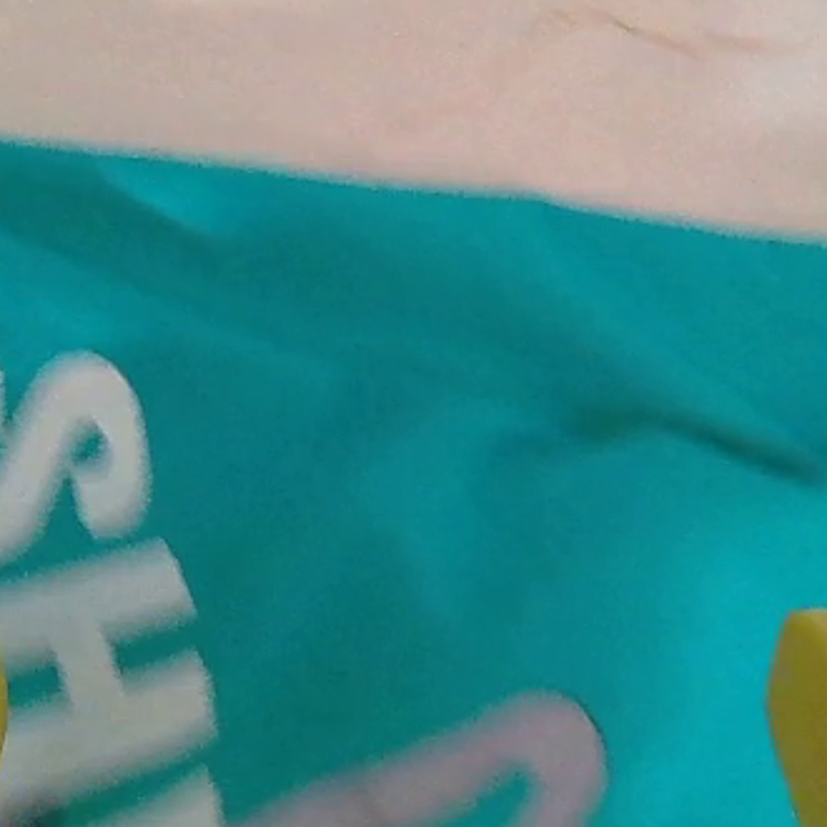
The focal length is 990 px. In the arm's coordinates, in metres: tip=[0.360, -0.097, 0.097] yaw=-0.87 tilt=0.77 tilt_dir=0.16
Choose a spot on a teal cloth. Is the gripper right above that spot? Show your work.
Teal cloth: pixel (487, 449)
Going straight down, the gripper lands at: (222, 608)
Error right in the image ≈ 0.053 m
Error up in the image ≈ 0.023 m
Image right, in the arm's axes = (cos(yaw), sin(yaw)) = (cos(-0.87), sin(-0.87)) = (0.645, -0.764)
Image up, in the arm's axes = (-sin(yaw), cos(yaw)) = (0.764, 0.645)
Move = error right * image right + error up * image up = 0.053 * (0.645, -0.764) + 0.023 * (0.764, 0.645) = (0.052, -0.026) m
Goal = tip + move = (0.360, -0.097) + (0.052, -0.026) = (0.412, -0.123) m
Length of the move = sqrt(0.052^2 + (-0.026)^2) = 0.058 m
Lined up (within 0.02 m)? 0.058 >= 0.02, so no
